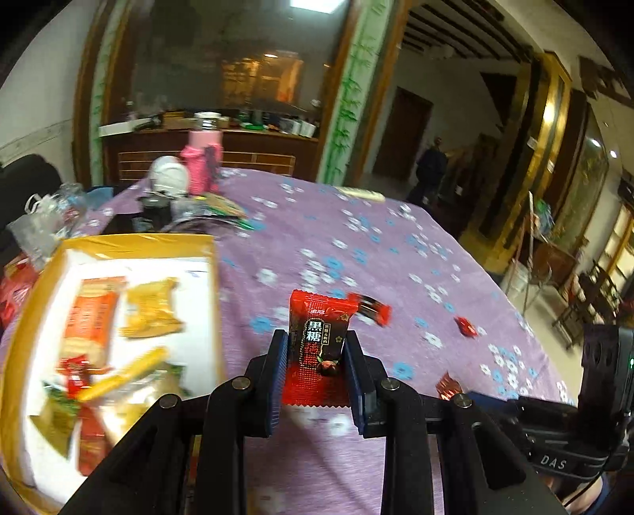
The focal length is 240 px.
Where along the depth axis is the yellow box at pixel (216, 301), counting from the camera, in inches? 9.2 in
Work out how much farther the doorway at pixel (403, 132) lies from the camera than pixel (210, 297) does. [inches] 146.3 in
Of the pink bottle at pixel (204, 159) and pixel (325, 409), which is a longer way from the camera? The pink bottle at pixel (204, 159)
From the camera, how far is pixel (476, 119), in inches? 138.8 in
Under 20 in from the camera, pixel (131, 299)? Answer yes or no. Yes
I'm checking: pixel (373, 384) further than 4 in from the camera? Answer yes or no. No
